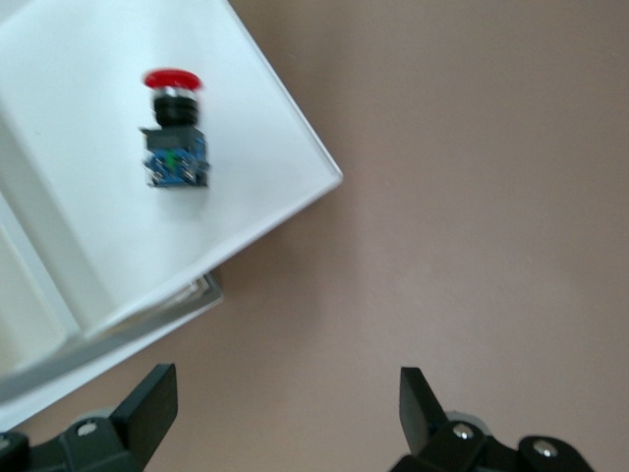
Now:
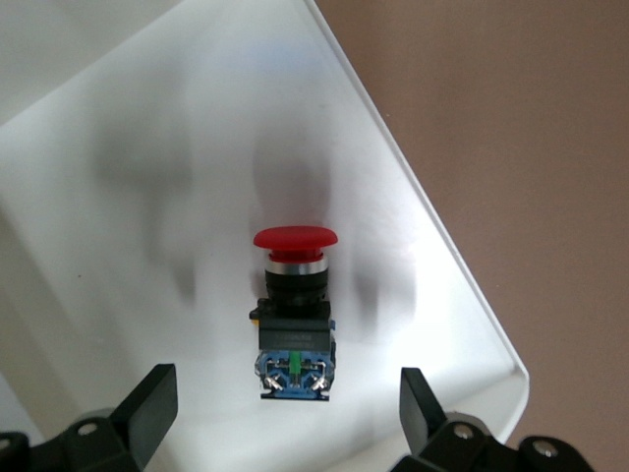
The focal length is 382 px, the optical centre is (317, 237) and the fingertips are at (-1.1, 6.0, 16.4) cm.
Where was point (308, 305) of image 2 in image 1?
[178, 118]
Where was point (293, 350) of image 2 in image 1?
[167, 149]
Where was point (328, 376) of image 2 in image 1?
[194, 168]
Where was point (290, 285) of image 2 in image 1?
[164, 102]
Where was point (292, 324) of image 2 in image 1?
[165, 130]
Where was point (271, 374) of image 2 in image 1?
[155, 169]
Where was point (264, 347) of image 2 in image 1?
[149, 148]
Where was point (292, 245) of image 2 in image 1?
[165, 76]
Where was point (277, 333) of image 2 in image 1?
[155, 136]
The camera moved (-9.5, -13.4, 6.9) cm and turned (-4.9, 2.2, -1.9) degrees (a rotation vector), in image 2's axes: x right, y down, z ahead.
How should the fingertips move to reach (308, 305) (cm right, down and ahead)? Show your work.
Match in image 1: (178, 118)
Lens distortion: small
Without the rotation = (178, 118) rotated by (4.9, -2.2, 1.9) degrees = (161, 74)
Parallax in y = 74 - 305 = -231 px
Pixels from centre = 74 - 237 = -163 px
Depth = (focal length × move down - pixels from centre × move ahead) / parallax = (382 × (-13.4) - (-163) × 6.9) / (-231) = (-5118.8 - (-1124.7)) / (-231) = -3994.1 / (-231) = 17.3 cm
Right of the camera = (x - centre x) × depth / focal length = (308 - 317) × 17.3 / 382 = -0.4 cm
Down from the camera = (y - centre y) × depth / focal length = (305 - 237) × 17.3 / 382 = 3.1 cm
Offset = (right, down, depth) - fingertips = (-0.4, 3.1, 17.3) - (-1.1, 6.0, 16.4) = (0.7, -2.9, 0.9) cm
Between the fingers? no
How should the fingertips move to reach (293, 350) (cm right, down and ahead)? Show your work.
Match in image 1: (167, 149)
Lens distortion: small
Without the rotation = (167, 149) rotated by (4.9, -2.2, 1.9) degrees = (150, 107)
Parallax in y = 107 - 350 = -243 px
Pixels from centre = 107 - 237 = -130 px
Depth = (focal length × move down - pixels from centre × move ahead) / parallax = (382 × (-13.4) - (-130) × 6.9) / (-243) = (-5118.8 - (-897)) / (-243) = -4221.8 / (-243) = 17.4 cm
Right of the camera = (x - centre x) × depth / focal length = (293 - 317) × 17.4 / 382 = -1.1 cm
Down from the camera = (y - centre y) × depth / focal length = (350 - 237) × 17.4 / 382 = 5.1 cm
Offset = (right, down, depth) - fingertips = (-1.1, 5.1, 17.4) - (-1.1, 6.0, 16.4) = (0.0, -0.9, 1.0) cm
Between the fingers? maybe
